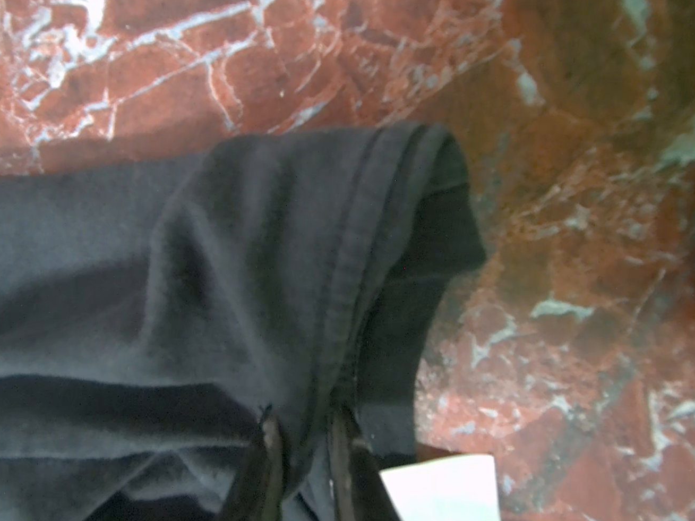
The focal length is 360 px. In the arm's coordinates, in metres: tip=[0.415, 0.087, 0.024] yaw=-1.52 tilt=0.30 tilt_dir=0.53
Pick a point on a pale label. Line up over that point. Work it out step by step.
Pale label: at (442, 492)
Spot straight below the gripper: (300, 420)
Error right in the image ≈ 0.042 m
Error up in the image ≈ -0.030 m
Image right, in the arm's axes = (cos(yaw), sin(yaw)) = (cos(-1.52), sin(-1.52)) = (0.051, -0.999)
Image up, in the arm's axes = (-sin(yaw), cos(yaw)) = (0.999, 0.051)
Move = error right × image right + error up × image up = 0.042 × (0.051, -0.999) + (-0.030) × (0.999, 0.051) = (-0.028, -0.043) m
Target = tip + move = (0.415, 0.087) + (-0.028, -0.043) = (0.387, 0.044) m
Distance to move = √((-0.028)² + (-0.043)²) = 0.051 m
Lined up before moving (within 0.02 m)? 0.051 ≥ 0.02, so no
